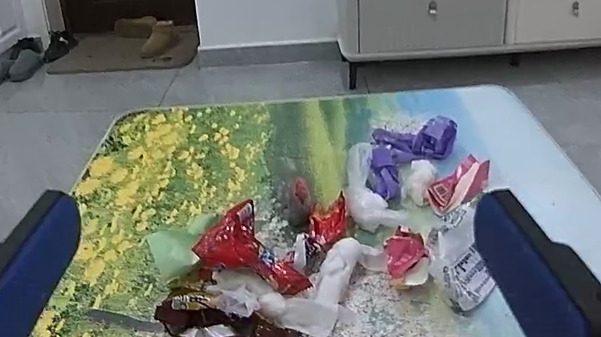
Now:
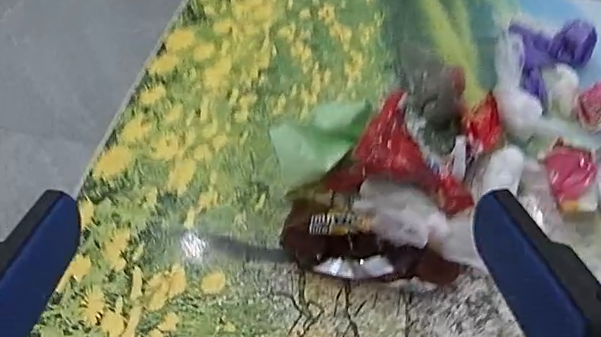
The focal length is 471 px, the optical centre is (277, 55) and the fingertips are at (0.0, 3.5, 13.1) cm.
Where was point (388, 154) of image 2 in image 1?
[226, 250]
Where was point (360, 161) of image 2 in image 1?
[205, 257]
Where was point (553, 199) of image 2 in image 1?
[390, 277]
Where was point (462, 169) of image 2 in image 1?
[303, 259]
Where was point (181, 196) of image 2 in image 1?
[92, 286]
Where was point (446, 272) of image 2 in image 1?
out of view
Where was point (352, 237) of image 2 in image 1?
[204, 311]
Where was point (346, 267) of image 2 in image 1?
[199, 333]
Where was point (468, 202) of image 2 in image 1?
[307, 283]
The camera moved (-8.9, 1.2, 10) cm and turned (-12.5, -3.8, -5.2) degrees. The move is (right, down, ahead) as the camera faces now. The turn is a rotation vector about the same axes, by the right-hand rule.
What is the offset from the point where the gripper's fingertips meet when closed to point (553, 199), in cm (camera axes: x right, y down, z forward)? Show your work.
Match in image 1: (390, 277)
Lens distortion: too large to triangulate
Depth: about 28.1 cm
Right of the camera: about 19.6 cm
Down from the camera: about 10.2 cm
From the fingertips = (right, down, depth) - fingertips = (19.6, 10.2, 28.1) - (0.0, 3.5, 13.1) = (19.6, 6.7, 15.0) cm
Between the fingers? no
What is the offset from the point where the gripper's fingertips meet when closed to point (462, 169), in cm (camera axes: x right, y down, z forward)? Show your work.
Match in image 1: (303, 259)
Lens distortion: too large to triangulate
Depth: about 29.5 cm
Right of the camera: about 12.5 cm
Down from the camera: about 7.7 cm
From the fingertips = (right, down, depth) - fingertips = (12.5, 7.7, 29.5) - (0.0, 3.5, 13.1) = (12.5, 4.2, 16.4) cm
Between the fingers? no
